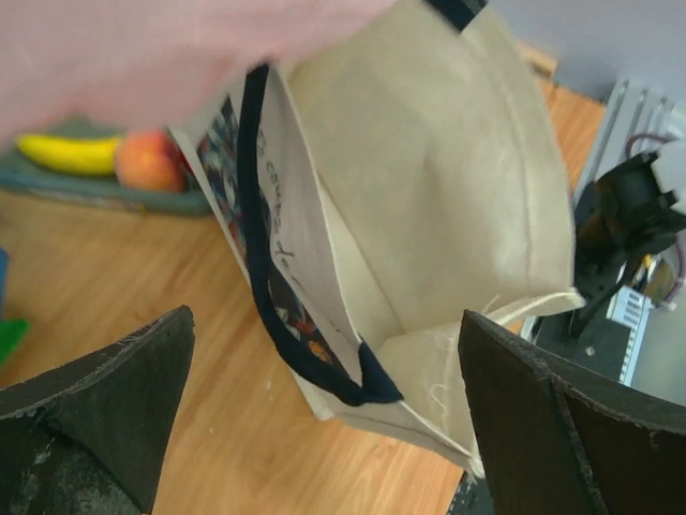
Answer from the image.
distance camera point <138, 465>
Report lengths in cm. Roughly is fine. 10 centimetres
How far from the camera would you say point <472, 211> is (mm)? 368 millimetres
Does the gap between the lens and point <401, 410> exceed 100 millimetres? yes
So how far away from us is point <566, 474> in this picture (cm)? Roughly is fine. 8 centimetres
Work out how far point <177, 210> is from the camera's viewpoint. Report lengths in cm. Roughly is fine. 52 centimetres
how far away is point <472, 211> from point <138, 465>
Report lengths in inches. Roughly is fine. 12 inches
